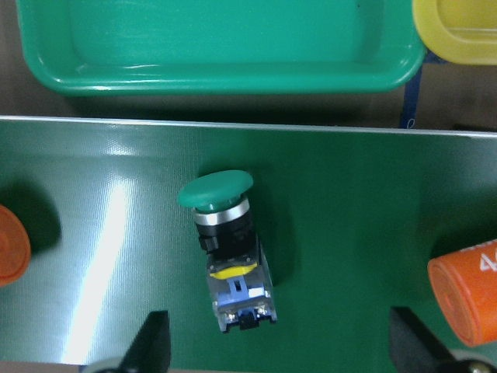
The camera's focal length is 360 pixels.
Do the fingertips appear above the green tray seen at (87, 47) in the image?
no
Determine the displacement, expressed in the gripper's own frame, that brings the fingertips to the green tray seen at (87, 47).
left: 4.8 inches, up: 5.6 inches and forward: 3.9 inches
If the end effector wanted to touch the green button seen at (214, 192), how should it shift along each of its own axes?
left: 1.1 inches, up: 2.1 inches and forward: 0.8 inches
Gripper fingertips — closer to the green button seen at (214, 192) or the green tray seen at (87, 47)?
closer: the green button
